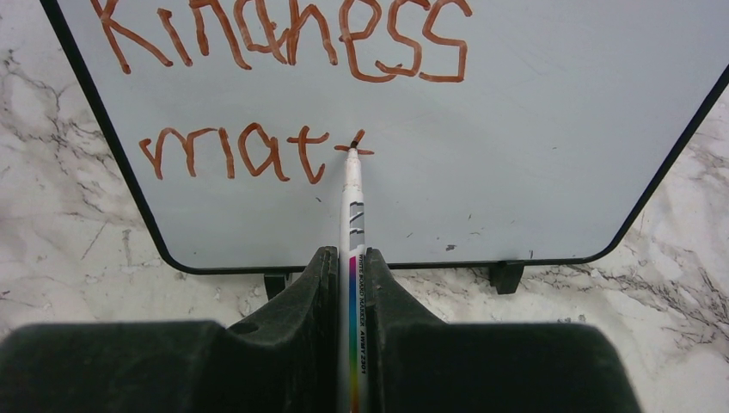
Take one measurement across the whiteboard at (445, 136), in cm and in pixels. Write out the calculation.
Real size: about 29.5 cm
Opposite edges: (106, 136), (689, 136)
Size in pixels = 689 - 106 = 583 px
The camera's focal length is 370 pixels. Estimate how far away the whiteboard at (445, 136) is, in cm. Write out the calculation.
Depth = focal length * real size / size in pixels = 370 * 29.5 / 583 = 18.7 cm
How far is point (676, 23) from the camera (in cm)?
15.4
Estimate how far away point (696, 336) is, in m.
0.29
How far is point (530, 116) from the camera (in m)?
0.18
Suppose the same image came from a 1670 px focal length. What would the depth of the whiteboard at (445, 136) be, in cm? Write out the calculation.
Depth = focal length * real size / size in pixels = 1670 * 29.5 / 583 = 84.5 cm
